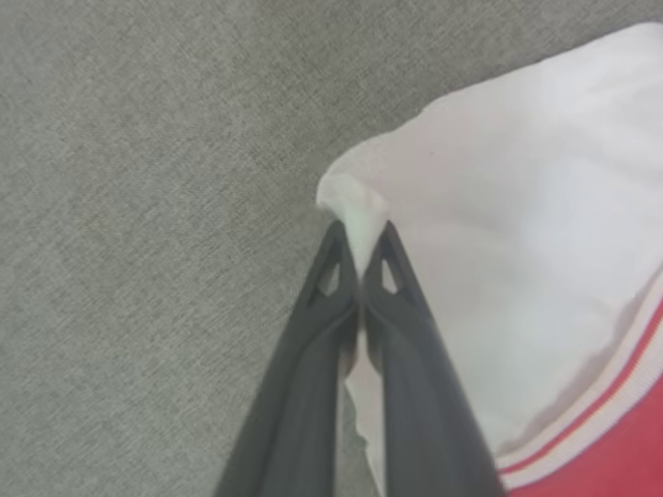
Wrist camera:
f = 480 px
If I'm looking through this camera, how far away is the spot at pixel <552, 67>, in centimeters? Tell me briefly. 13.0 cm or so.
If I'm looking through this camera, how far away is the spot at pixel <482, 6>, in centimeters? Tell me briefly. 13.2 cm or so.
If I'm looking through this camera, how far away is the spot at pixel <70, 374>, in centimeters? Tell me briefly. 17.9 cm or so.
If I'm looking through this camera, how far away is the spot at pixel <485, 227>, in centimeters? Tell me briefly. 14.6 cm or so.
If I'm looking through this camera, how far away is the spot at pixel <590, 192>, in centimeters? Tell me briefly. 13.4 cm or so.
If I'm looking through this camera, how far away is the spot at pixel <618, 79>, in centimeters? Tell me briefly. 12.7 cm or so.
